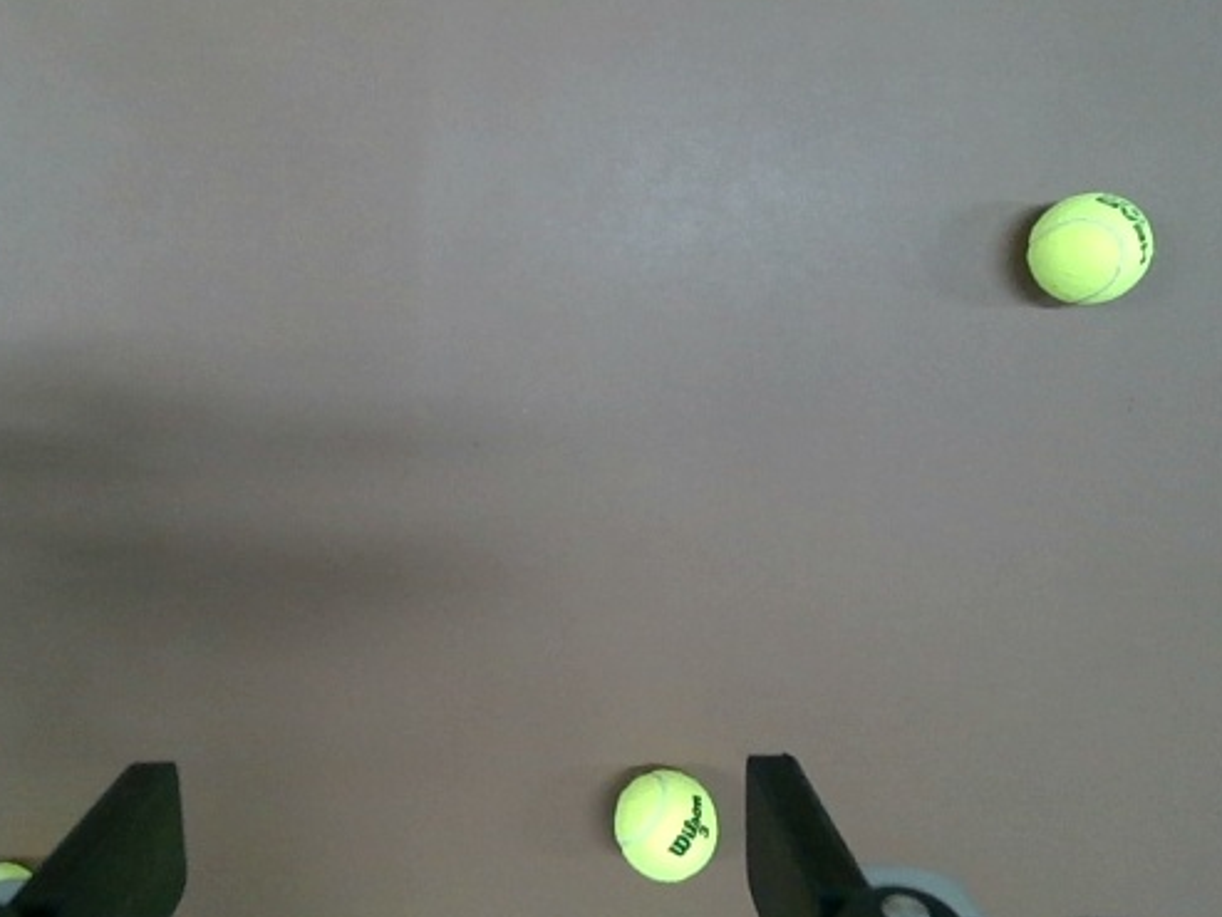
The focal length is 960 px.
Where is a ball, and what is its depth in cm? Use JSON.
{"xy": [1094, 244], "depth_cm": 56.3}
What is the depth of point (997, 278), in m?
0.62
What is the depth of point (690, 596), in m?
0.65
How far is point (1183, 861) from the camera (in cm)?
67.1
